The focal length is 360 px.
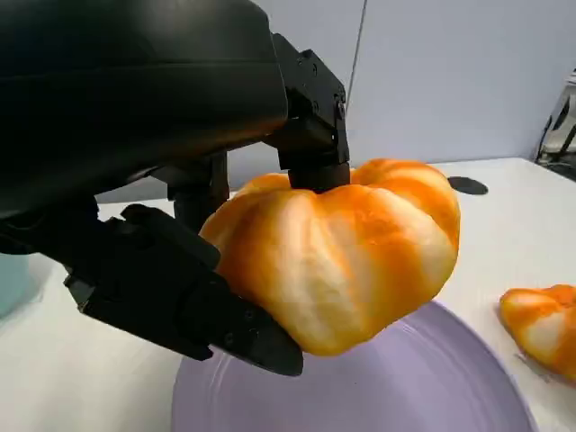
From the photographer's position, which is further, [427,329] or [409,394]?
[427,329]

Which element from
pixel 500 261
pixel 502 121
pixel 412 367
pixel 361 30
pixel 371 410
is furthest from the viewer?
pixel 502 121

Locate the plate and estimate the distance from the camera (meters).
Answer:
(405, 396), 0.221 meters

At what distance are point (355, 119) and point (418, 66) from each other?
0.107 meters

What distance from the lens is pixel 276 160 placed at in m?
0.476

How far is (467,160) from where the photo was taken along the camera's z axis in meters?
0.587

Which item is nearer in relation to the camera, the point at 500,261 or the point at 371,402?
the point at 371,402

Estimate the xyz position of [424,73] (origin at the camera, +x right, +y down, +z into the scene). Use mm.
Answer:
(177, -195, 474)

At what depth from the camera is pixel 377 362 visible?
0.240m

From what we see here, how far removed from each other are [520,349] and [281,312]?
0.245 metres

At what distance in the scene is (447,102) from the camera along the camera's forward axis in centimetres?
51.1

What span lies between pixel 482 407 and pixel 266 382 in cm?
13.2

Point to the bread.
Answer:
(342, 253)

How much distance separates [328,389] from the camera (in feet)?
0.725

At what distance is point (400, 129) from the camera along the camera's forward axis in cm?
51.2

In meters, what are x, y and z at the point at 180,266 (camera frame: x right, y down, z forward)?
(-0.028, 0.012, 0.087)

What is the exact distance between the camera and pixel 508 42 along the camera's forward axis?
485mm

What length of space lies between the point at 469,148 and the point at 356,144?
20.8 cm

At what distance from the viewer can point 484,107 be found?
53.7cm
